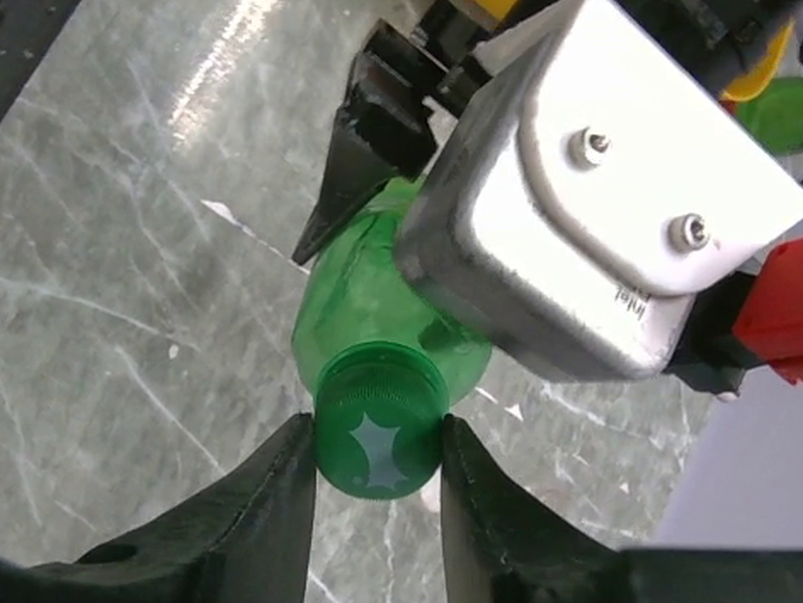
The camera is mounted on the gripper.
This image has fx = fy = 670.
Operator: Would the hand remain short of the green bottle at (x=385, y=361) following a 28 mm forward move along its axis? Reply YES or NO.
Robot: NO.
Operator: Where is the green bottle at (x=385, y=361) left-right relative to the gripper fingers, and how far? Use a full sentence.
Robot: Seen from the wrist camera, the green bottle at (x=385, y=361) is offset from the fingertips by 2 mm right.
